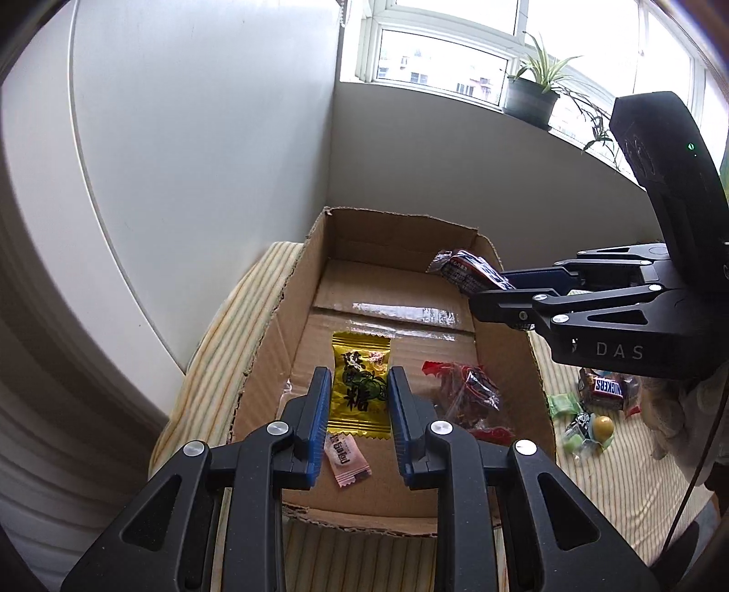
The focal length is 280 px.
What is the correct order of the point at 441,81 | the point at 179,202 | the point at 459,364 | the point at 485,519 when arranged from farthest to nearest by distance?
the point at 441,81 → the point at 459,364 → the point at 179,202 → the point at 485,519

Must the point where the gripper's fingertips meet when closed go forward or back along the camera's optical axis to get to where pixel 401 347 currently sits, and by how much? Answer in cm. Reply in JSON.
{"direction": "forward", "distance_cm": 9.6}

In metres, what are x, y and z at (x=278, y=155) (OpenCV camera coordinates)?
(-0.102, -0.187, 0.309)

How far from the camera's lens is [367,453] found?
0.161 meters

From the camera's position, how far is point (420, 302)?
0.266 m

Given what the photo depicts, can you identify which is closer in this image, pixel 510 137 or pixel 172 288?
pixel 172 288

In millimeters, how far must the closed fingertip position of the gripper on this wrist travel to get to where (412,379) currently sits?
90

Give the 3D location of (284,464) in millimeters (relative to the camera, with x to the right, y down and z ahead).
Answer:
(-21, 45, 67)

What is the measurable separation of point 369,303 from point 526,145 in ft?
2.093

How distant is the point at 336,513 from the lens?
131 mm

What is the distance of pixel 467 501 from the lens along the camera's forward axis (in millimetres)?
48

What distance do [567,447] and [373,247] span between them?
10.72 inches

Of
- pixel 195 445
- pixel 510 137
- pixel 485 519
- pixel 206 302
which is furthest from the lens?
pixel 510 137

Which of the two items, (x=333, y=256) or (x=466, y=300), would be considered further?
(x=333, y=256)

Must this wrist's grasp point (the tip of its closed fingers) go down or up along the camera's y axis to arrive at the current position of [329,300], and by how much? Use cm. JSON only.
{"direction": "up", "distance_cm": 3.6}

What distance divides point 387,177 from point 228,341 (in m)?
0.590

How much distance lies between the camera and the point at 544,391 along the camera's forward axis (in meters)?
0.136

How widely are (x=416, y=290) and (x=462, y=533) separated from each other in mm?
248

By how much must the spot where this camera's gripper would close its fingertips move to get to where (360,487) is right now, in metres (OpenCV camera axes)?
(0.001, 0.078, 0.014)

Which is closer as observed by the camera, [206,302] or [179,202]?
[179,202]

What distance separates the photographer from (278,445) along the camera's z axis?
0.233 ft

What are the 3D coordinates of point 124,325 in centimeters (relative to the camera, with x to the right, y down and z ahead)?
(-12.1, 1.2, 10.6)

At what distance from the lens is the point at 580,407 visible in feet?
0.621

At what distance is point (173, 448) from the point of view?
140mm

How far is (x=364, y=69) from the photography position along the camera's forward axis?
0.943m

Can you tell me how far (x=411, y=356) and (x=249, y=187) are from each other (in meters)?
0.224
